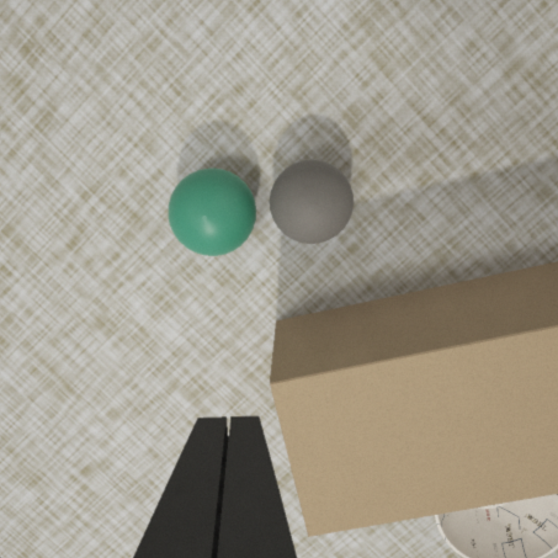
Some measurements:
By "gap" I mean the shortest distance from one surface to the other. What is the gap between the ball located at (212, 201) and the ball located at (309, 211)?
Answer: approximately 9 mm
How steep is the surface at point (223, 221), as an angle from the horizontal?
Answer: approximately 23°
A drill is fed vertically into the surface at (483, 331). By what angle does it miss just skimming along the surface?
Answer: approximately 0°
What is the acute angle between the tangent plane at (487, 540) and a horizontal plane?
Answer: approximately 57°
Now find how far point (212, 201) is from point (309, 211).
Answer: approximately 58 mm
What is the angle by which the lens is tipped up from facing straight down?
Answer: approximately 15°
